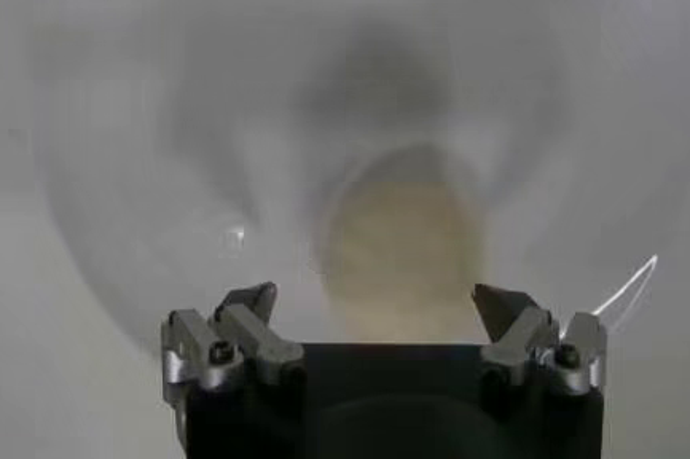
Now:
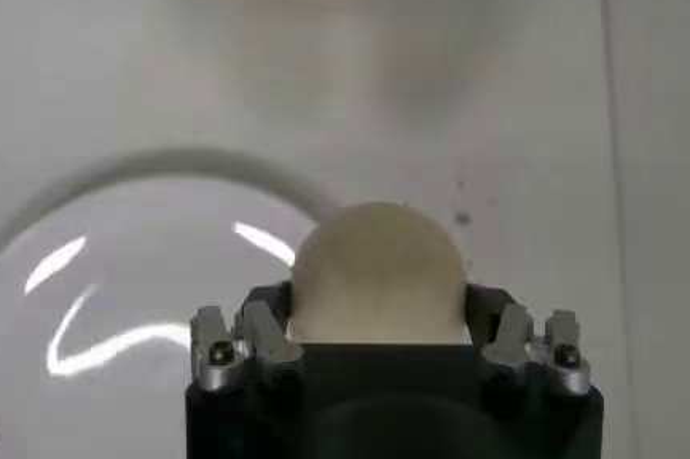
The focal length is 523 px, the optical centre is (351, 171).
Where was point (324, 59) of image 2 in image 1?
out of view
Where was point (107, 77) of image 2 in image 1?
out of view
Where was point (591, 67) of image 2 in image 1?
out of view
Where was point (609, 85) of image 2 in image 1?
out of view
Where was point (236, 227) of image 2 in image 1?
out of view
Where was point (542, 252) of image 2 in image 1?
out of view
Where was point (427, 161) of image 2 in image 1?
out of view
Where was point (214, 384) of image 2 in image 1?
on the gripper
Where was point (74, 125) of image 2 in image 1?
out of view
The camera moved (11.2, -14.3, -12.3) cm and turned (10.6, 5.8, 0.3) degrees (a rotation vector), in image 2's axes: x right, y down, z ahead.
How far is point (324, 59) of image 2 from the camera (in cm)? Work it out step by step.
In image 1: out of view, so can't triangulate
Depth: about 43.7 cm
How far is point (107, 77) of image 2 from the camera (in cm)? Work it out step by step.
In image 1: out of view, so can't triangulate
Depth: about 40.5 cm
